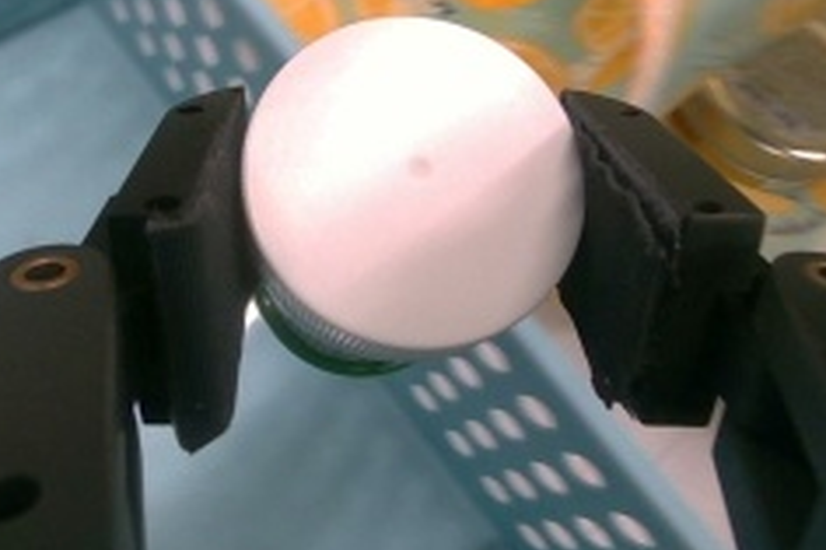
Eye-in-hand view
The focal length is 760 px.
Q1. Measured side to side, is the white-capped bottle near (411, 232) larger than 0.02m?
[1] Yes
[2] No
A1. 1

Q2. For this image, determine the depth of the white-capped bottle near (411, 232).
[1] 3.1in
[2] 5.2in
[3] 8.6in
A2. 1

